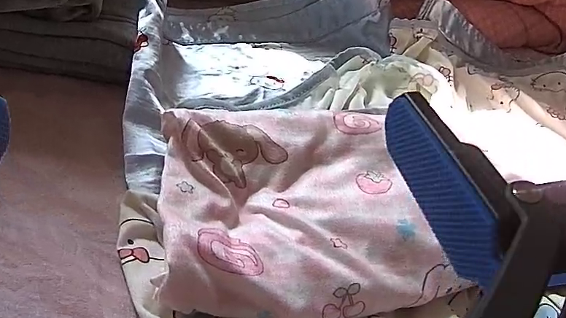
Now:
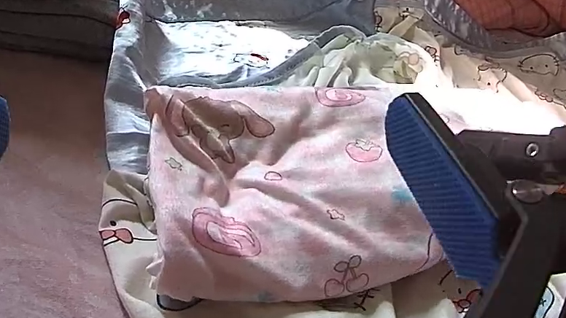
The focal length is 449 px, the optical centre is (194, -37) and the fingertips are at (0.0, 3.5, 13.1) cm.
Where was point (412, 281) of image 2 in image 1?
[414, 309]
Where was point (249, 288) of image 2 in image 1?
[250, 306]
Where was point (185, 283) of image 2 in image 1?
[187, 296]
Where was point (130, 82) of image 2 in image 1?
[148, 105]
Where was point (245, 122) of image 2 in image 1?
[259, 147]
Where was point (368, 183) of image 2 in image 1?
[374, 215]
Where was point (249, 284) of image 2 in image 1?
[250, 302]
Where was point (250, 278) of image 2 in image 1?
[251, 296]
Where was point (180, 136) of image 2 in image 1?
[194, 161]
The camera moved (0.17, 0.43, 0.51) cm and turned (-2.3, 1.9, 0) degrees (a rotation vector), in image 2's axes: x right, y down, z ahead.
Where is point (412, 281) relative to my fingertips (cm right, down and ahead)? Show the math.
In image 1: (414, 309)
Lens distortion: too large to triangulate
Depth by eye ≈ 14.9 cm
Right of the camera ≈ 10.0 cm
Down from the camera ≈ 14.6 cm
Offset = (right, down, depth) − fingertips = (10.0, 14.6, 14.9) − (0.0, 3.5, 13.1) = (10.0, 11.1, 1.8) cm
Between the fingers? no
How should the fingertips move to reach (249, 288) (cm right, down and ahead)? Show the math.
In image 1: (250, 306)
Lens distortion: too large to triangulate
Depth by eye ≈ 13.5 cm
Right of the camera ≈ 2.1 cm
Down from the camera ≈ 12.2 cm
Offset = (right, down, depth) − fingertips = (2.1, 12.2, 13.5) − (0.0, 3.5, 13.1) = (2.1, 8.7, 0.4) cm
Between the fingers? no
